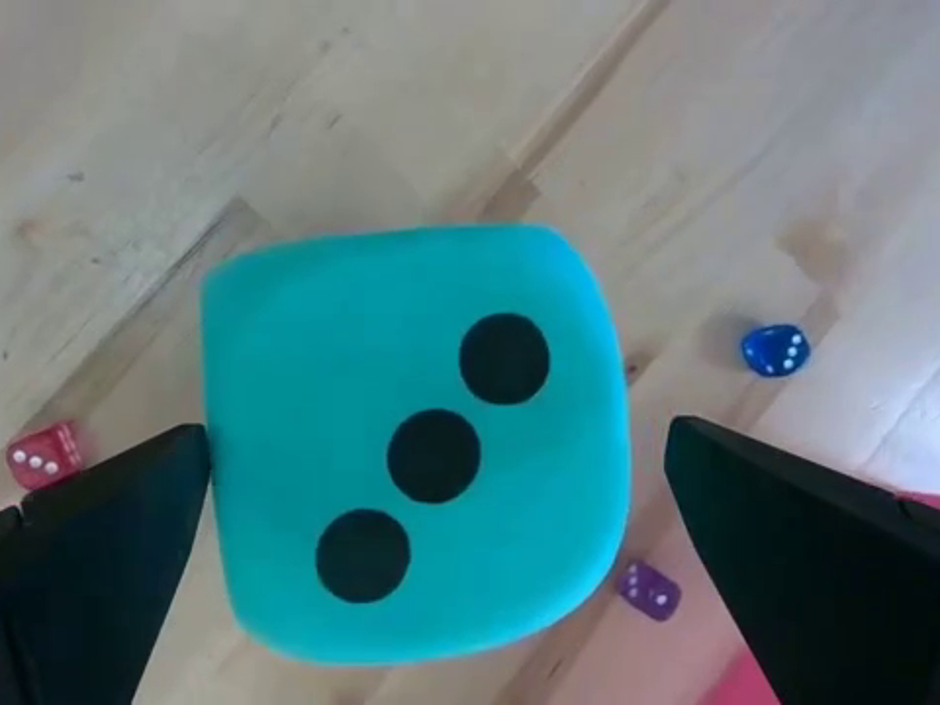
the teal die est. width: 0.074 m.
